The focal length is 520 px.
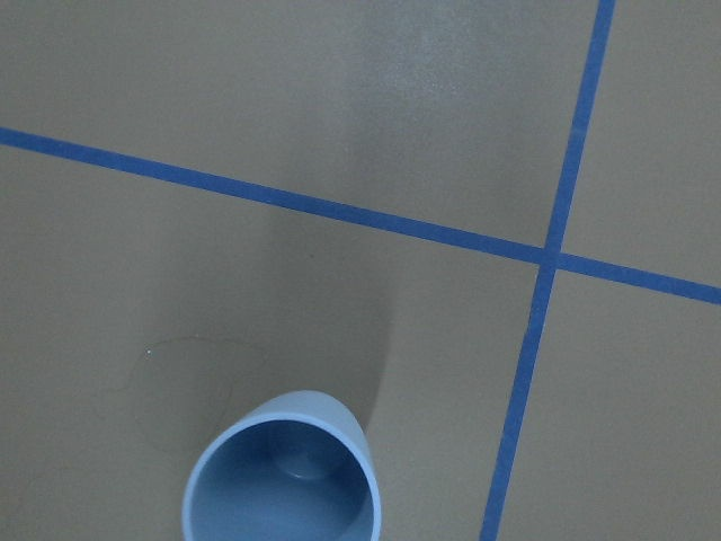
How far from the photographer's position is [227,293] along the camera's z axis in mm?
315

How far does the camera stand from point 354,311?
0.315m

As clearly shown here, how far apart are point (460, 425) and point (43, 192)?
0.290 meters

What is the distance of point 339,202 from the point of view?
0.316 m

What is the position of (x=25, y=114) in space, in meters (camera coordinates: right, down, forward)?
(-0.206, -0.095, 0.317)

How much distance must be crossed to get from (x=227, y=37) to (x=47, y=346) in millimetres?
217

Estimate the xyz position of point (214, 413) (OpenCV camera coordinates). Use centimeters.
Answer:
(-8.8, 8.7, 31.4)

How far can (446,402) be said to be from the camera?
0.313m

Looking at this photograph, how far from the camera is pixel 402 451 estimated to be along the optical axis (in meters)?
0.313

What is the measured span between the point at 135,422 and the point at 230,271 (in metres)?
0.108

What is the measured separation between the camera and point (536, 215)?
31.5 centimetres

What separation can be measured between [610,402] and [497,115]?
0.612 feet

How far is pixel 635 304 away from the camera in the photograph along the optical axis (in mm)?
314

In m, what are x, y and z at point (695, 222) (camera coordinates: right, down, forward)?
(0.203, -0.028, 0.314)

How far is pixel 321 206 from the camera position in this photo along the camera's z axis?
315mm

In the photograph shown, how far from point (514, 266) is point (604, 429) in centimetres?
11.2

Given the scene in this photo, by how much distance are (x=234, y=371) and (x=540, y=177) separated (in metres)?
0.219

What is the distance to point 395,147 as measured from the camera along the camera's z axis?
0.316 metres
